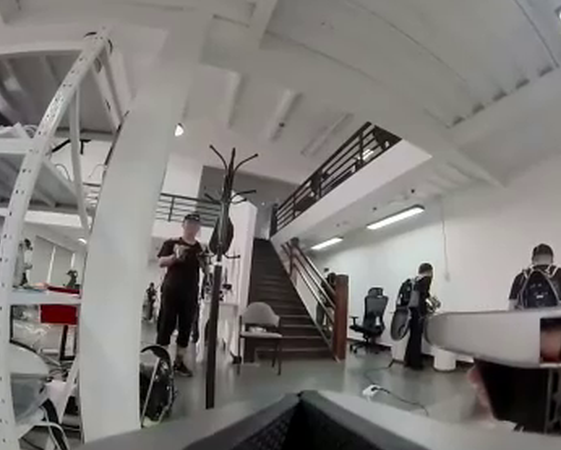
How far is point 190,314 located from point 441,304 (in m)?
3.00

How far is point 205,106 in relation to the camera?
518.2cm

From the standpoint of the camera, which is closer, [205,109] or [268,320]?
[268,320]

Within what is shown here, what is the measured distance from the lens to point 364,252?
430.9cm

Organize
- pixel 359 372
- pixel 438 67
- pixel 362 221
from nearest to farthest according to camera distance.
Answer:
1. pixel 438 67
2. pixel 359 372
3. pixel 362 221

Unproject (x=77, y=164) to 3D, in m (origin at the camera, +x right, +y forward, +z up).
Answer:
(-0.694, 0.720, 0.235)

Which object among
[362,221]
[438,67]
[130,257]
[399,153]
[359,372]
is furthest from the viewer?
[362,221]

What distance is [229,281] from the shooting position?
300.5 centimetres

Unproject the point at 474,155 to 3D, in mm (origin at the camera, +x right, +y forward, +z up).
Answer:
(1853, 2014, 758)

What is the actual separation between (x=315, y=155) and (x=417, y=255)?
4.10m

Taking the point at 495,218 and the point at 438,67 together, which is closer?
the point at 438,67

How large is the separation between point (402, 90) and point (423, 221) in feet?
7.13

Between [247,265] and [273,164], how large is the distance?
15.261 ft

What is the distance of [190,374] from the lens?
71.15 inches

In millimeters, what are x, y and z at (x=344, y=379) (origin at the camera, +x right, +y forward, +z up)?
(602, 1933, -1422)

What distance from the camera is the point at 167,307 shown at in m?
1.93

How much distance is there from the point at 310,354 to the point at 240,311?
1.13 m

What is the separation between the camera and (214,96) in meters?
4.93

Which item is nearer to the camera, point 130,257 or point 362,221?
point 130,257

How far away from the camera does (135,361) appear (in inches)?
33.29

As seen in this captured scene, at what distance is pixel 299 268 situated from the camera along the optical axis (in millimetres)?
4456

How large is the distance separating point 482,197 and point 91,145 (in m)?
7.39

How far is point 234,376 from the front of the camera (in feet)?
6.16
